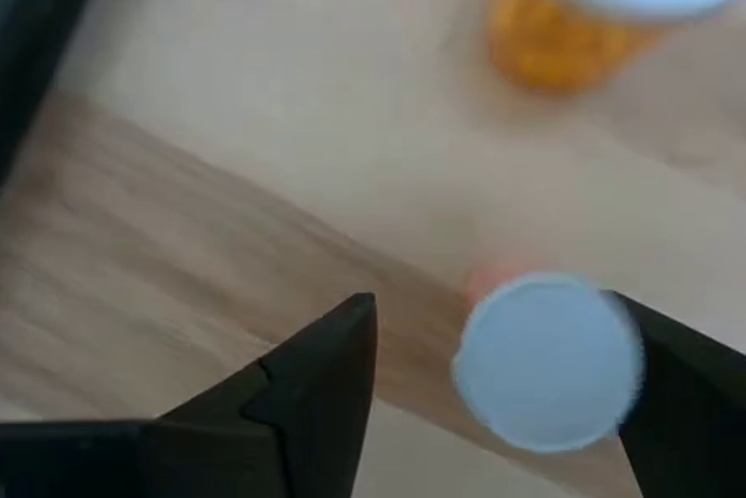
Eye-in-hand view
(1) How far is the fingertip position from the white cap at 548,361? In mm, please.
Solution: 34 millimeters
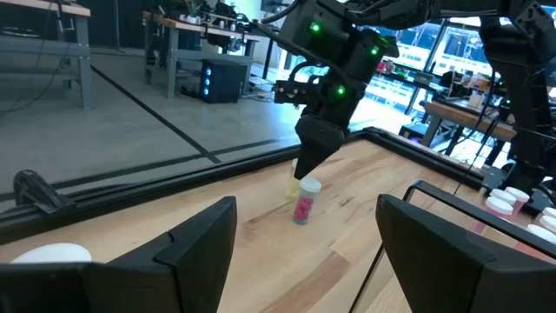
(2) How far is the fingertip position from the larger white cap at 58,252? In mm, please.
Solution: 187 millimeters
